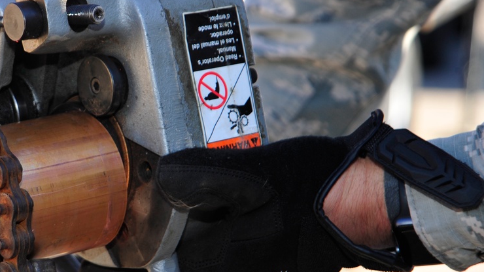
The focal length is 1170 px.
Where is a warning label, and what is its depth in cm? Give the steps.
Location: (222, 78)
Opposite edges: (208, 10), (236, 147)
Size in pixels = √((236 − 208)² + (147 − 10)²) = 140 px
True size ≈ 9.4 cm
Depth = focal length × true size / size in pixels = 1170 × 9.4 / 140 = 78.6 cm
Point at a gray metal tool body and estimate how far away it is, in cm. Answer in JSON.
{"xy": [122, 85], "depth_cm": 75.9}
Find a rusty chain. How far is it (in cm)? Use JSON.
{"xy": [4, 207], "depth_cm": 71.1}
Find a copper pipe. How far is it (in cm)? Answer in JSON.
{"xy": [48, 177], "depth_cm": 73.8}
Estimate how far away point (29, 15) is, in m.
0.72
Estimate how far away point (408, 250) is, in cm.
80.2
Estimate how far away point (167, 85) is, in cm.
75.2
